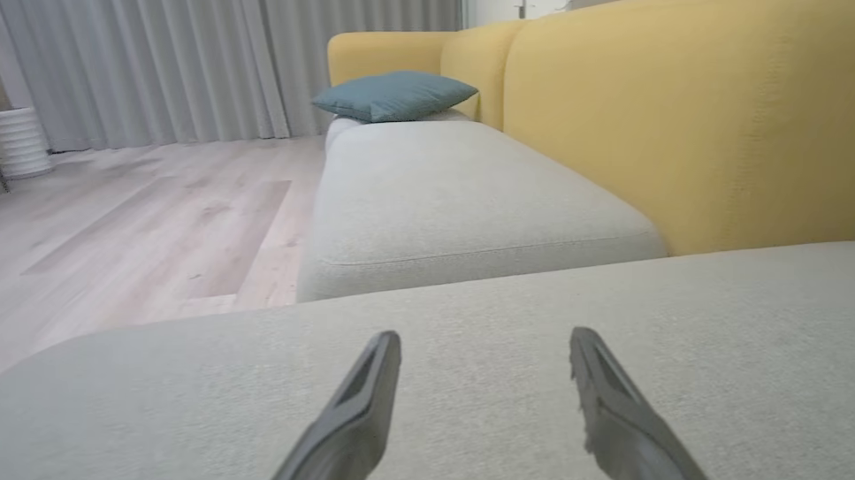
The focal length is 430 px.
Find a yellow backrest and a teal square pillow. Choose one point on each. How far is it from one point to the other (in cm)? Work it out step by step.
Yellow backrest: at (720, 95), depth ≈ 58.9 cm
Teal square pillow: at (406, 95), depth ≈ 155.0 cm
Gap in the image plane ≈ 76.6 cm
Depth gap = 155.0 - 58.9 = 96.1 cm
Distance = sqrt(gap in the image plane^2 + depth gap^2) = sqrt(76.6^2 + 96.1^2) = 122.9 cm
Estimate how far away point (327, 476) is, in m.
0.068
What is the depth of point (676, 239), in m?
0.710
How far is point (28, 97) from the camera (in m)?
2.760
